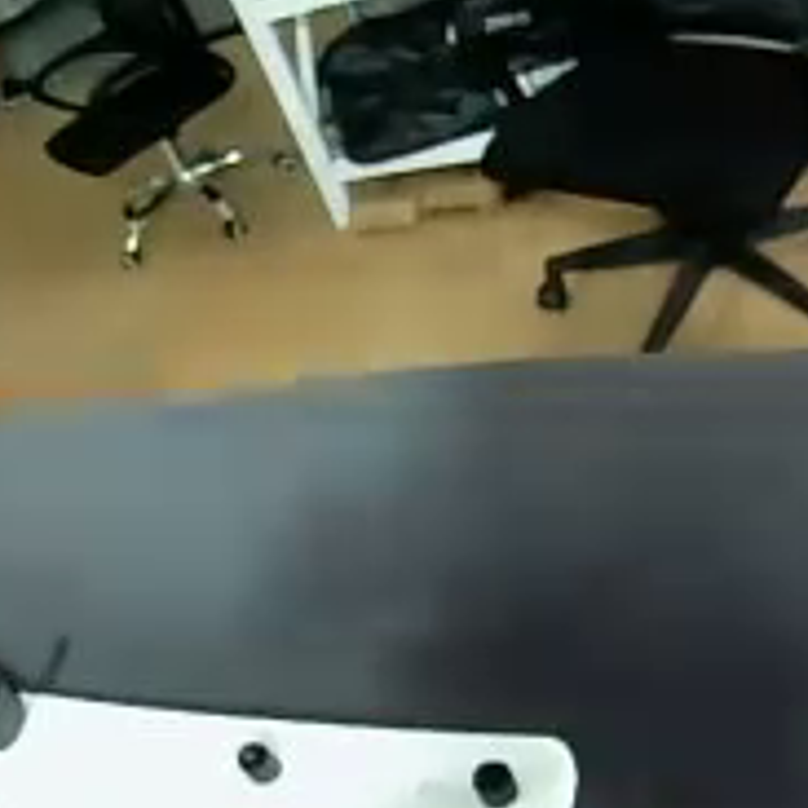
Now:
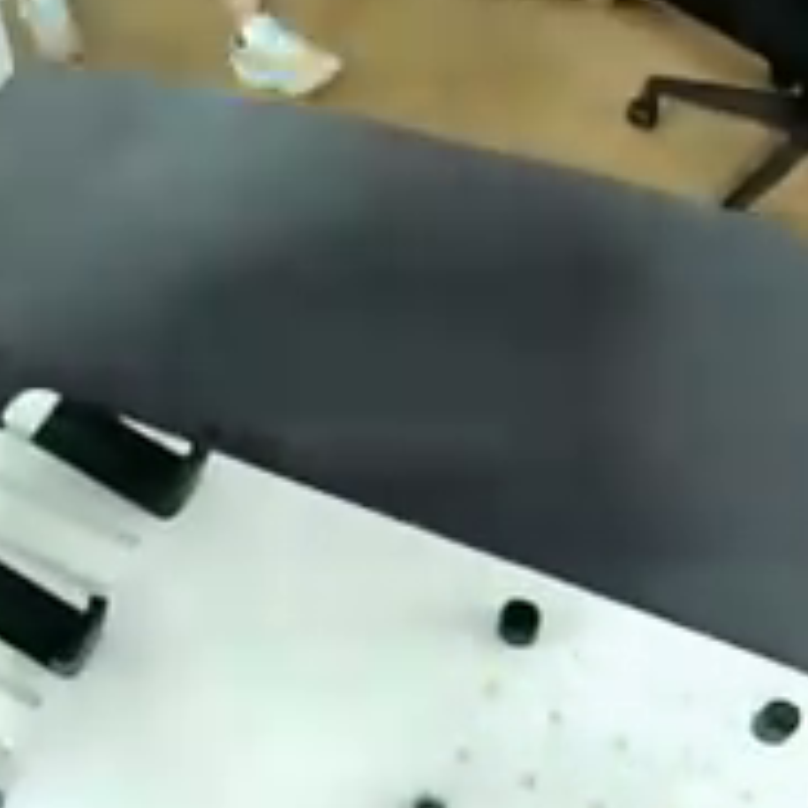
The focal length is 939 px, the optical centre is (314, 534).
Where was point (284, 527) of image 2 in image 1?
[83, 735]
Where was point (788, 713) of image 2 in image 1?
[505, 777]
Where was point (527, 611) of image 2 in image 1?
[260, 753]
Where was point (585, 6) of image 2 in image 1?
[478, 215]
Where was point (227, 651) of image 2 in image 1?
out of view
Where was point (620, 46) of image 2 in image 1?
[516, 240]
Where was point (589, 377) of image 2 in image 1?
[323, 547]
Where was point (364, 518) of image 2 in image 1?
[143, 713]
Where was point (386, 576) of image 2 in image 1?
[161, 753]
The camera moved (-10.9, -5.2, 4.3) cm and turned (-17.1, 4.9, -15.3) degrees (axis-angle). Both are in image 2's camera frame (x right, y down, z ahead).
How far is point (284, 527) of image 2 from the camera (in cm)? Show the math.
Match in image 1: (83, 735)
Lens distortion: too large to triangulate
Depth ≈ 29.2 cm
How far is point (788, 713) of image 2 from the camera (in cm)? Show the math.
Match in image 1: (505, 777)
Lens distortion: too large to triangulate
Depth ≈ 23.1 cm
